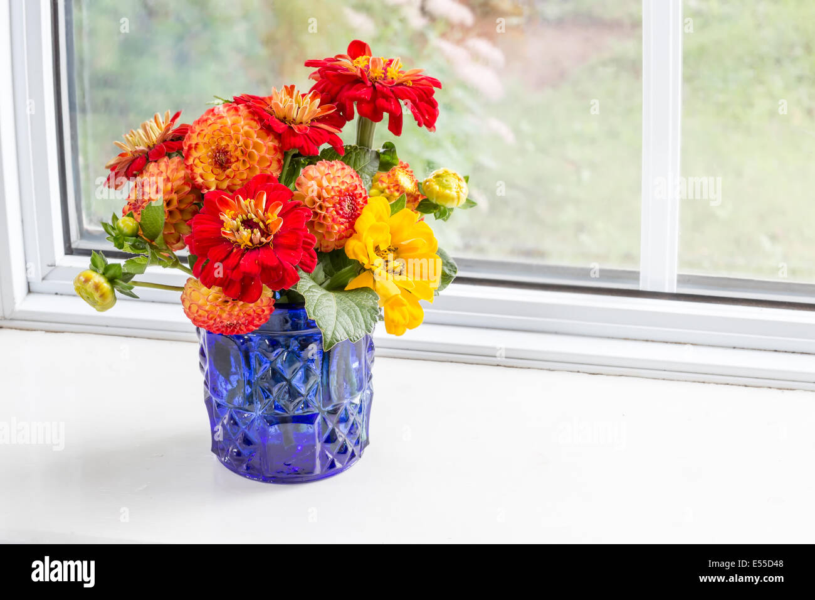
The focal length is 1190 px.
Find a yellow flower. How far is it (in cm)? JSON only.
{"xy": [395, 261], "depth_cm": 60.0}
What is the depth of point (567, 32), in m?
0.844
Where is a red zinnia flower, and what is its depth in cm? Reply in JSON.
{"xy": [375, 87], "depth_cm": 60.5}
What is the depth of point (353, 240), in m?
0.592
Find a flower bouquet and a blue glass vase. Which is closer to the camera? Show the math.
Flower bouquet: at (286, 252), depth ≈ 56.6 cm
Blue glass vase: at (286, 398), depth ≈ 63.3 cm
Compare the depths: 56.6 < 63.3
Closer: flower bouquet
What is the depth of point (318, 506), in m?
0.657
